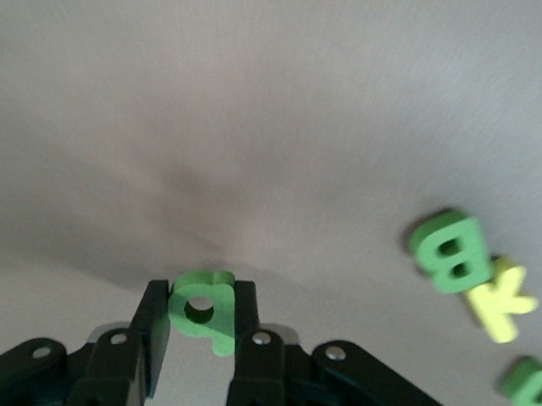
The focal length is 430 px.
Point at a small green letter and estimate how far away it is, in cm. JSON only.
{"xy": [449, 250], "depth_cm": 16.8}
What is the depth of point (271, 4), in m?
0.142
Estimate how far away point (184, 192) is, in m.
0.164
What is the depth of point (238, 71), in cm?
14.9
